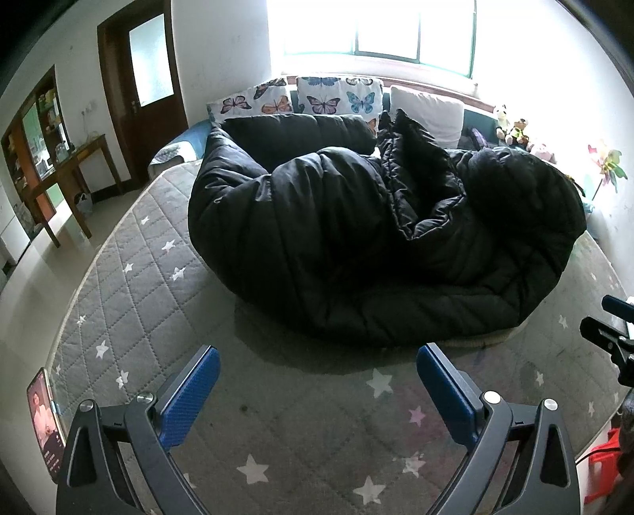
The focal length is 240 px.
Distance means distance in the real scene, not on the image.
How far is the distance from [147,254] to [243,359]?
27.6cm

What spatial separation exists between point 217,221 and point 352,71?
9.945 feet

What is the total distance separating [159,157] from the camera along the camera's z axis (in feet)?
4.489

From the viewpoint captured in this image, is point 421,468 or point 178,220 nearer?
point 421,468

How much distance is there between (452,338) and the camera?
9.44 inches

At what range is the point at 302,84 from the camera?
1646 millimetres

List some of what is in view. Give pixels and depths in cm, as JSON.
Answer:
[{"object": "grey star-printed mattress", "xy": [131, 285], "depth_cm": 30.8}]

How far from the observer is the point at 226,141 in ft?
0.811

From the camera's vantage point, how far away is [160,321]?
0.881 feet

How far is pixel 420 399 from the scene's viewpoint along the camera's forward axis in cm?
20.2

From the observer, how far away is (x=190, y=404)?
7.7 cm

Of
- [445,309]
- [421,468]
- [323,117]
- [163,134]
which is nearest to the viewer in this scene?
[421,468]

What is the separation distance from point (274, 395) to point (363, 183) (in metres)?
0.211

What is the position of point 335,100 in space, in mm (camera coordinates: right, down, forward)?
(165, -1477, 1713)

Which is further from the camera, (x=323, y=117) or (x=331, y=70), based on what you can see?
(x=331, y=70)

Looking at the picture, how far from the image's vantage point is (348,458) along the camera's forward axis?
0.555 feet

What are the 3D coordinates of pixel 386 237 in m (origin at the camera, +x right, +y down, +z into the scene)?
(0.064, -0.031, 0.213)

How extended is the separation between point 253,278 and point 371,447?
0.185 m
